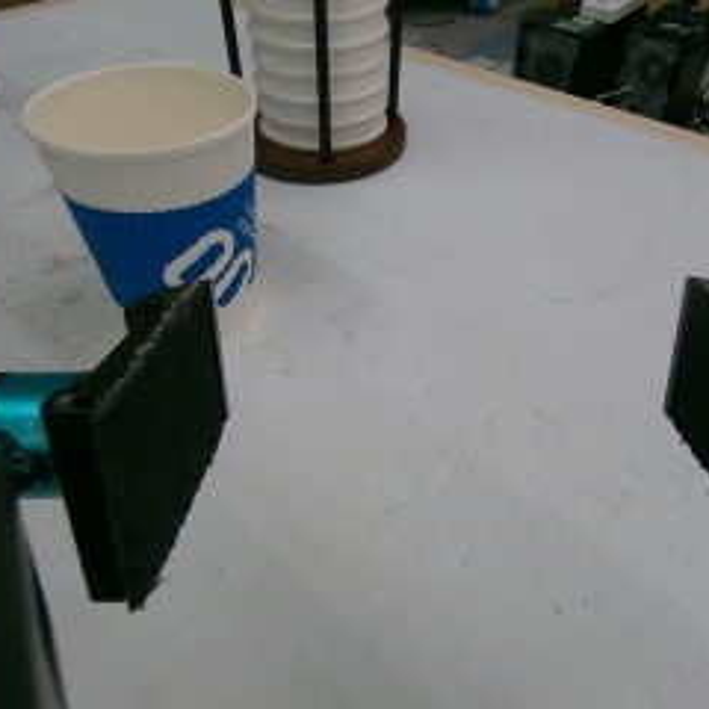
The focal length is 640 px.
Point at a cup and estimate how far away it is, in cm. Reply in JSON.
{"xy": [140, 128], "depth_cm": 25.3}
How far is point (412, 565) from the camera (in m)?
0.20
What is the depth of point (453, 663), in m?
0.18
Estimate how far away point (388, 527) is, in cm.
20.7
